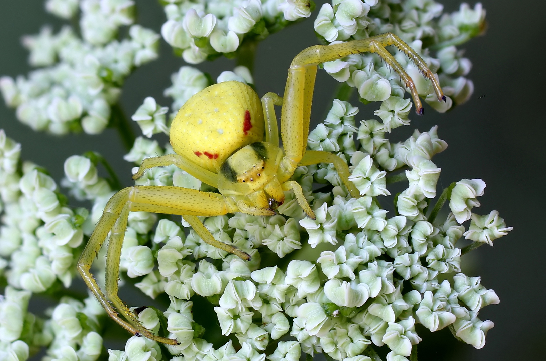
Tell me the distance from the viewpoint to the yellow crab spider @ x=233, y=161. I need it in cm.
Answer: 3.7
